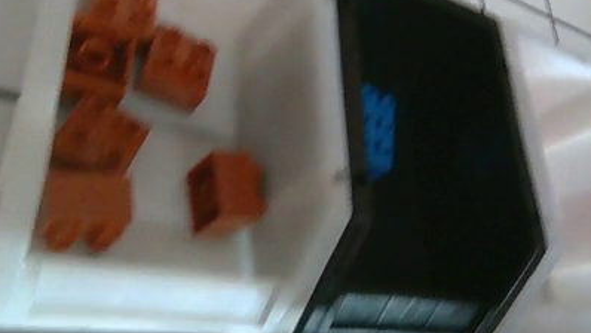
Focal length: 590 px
Comparing how far the orange-brown lego near (226, 201) and the blue lego near (379, 101) are from the camera, the farther is the blue lego.
The span of the orange-brown brick near (177, 69) from edge to edge is 1.2 in.
The camera sees the orange-brown brick near (177, 69) at a depth of 11.0 in.
